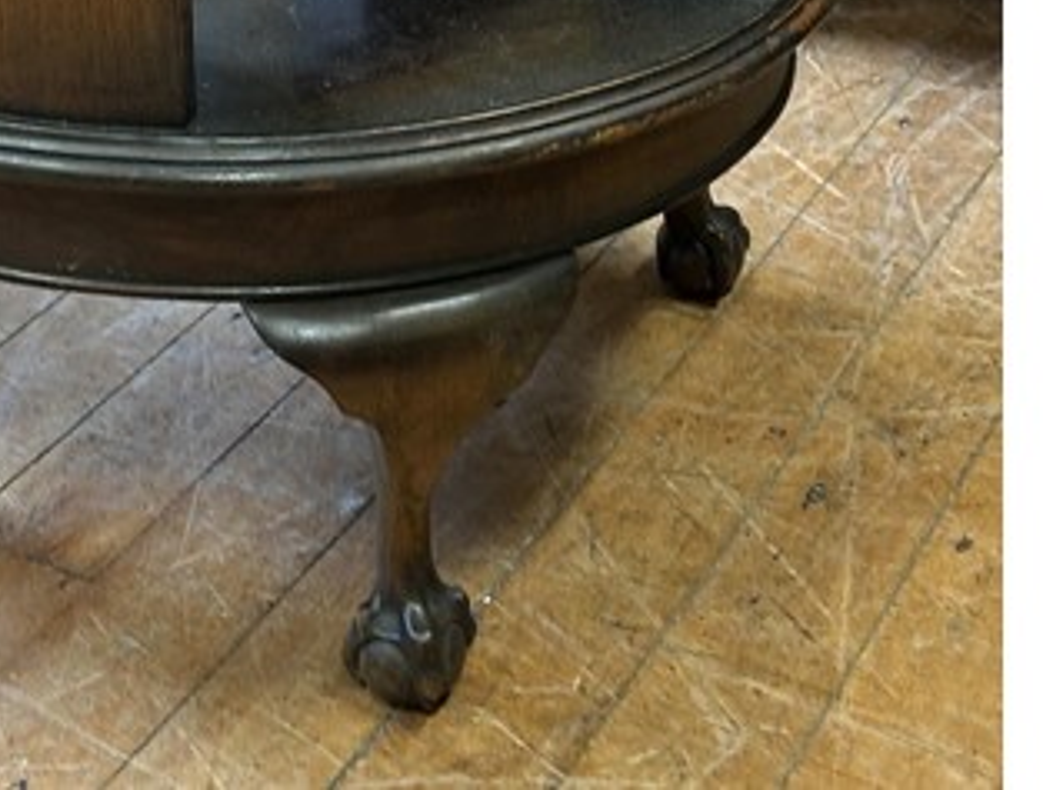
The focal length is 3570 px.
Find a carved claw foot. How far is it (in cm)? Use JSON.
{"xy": [418, 438], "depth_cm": 159.8}
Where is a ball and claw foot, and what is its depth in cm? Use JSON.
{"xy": [411, 648], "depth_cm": 162.8}
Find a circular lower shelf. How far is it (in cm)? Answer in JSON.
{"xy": [314, 41], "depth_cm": 163.1}
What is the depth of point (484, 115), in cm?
155.9
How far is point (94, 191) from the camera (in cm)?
154.9
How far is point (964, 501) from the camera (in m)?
1.765
